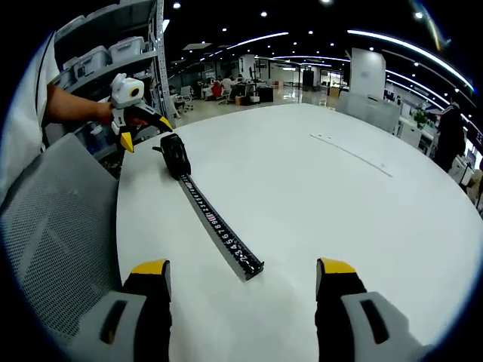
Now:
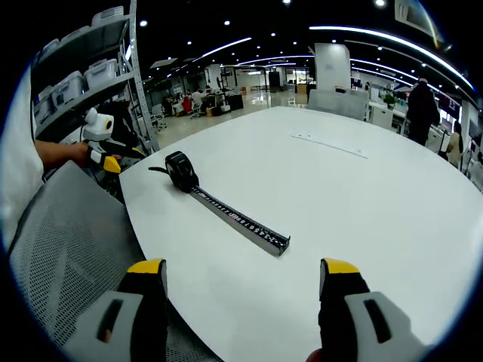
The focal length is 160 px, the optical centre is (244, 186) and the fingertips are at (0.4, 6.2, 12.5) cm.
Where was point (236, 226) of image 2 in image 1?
[209, 230]
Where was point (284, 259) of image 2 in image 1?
[252, 285]
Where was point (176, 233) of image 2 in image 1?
[151, 221]
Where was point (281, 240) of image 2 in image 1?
[252, 263]
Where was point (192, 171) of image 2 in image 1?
[184, 157]
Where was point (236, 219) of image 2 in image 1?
[212, 222]
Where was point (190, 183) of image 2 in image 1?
[180, 170]
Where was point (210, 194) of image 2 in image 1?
[196, 186]
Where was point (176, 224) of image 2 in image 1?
[154, 212]
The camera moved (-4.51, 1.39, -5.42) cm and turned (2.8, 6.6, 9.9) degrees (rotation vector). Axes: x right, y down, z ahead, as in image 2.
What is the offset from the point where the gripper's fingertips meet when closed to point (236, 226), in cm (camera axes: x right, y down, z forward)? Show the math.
Same point in image 1: (209, 230)
Lens distortion: small
Without the rotation = (209, 230) rotated by (-2.8, -6.6, -9.9) degrees = (198, 247)
Disparity in x = 198 - 236 = -38 px
Pixels from centre = 198 - 244 = -46 px
Depth = (focal length × move right - pixels from centre × move ahead) / disparity = (160 × (-4.51) - (-46) × (-5.42)) / (-38) = (-721.6 - 249.32) / (-38) = -970.92 / (-38) = 25.6 cm
Right of the camera = (x - centre x) × depth / focal length = (236 - 244) × 25.6 / 160 = -1.3 cm
Down from the camera = (y - centre y) × depth / focal length = (226 - 186) × 25.6 / 160 = 6.4 cm
Offset = (right, down, depth) - fingertips = (-1.3, 6.4, 25.6) - (0.4, 6.2, 12.5) = (-1.7, 0.2, 13.1) cm
Would the fingertips close on that exact spot? no
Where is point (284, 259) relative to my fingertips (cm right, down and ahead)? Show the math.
Same point in image 1: (252, 285)
Lens distortion: too large to triangulate
Depth ≈ 20.2 cm
Right of the camera ≈ 5.6 cm
Down from the camera ≈ 10.2 cm
Offset = (right, down, depth) - fingertips = (5.6, 10.2, 20.2) - (0.4, 6.2, 12.5) = (5.2, 4.0, 7.7) cm
Would the fingertips close on that exact spot? no
